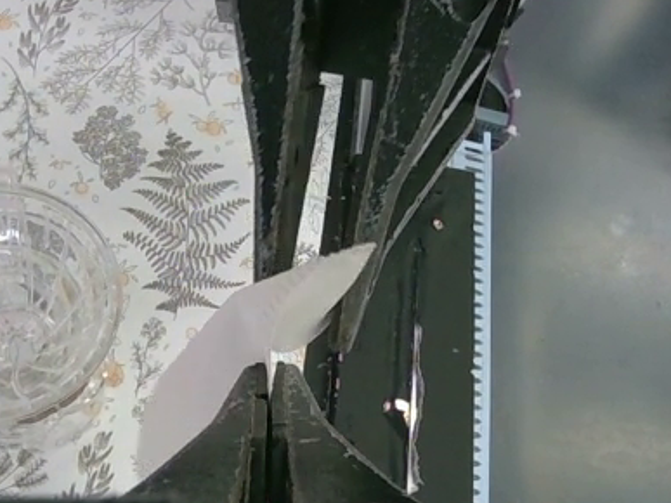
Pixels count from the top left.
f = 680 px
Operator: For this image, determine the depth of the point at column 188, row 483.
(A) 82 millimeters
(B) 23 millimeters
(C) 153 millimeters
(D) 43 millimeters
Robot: (A)
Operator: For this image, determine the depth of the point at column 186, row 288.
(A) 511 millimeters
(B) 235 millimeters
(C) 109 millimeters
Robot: (A)
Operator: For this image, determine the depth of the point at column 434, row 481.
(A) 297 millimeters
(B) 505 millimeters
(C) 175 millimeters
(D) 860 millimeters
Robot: (B)
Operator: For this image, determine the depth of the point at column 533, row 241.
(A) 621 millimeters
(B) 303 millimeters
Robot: (A)
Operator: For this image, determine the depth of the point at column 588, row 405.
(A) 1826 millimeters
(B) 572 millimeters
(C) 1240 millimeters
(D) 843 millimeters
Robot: (B)
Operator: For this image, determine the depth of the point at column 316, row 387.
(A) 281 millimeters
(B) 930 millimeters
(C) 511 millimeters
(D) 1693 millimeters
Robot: (C)
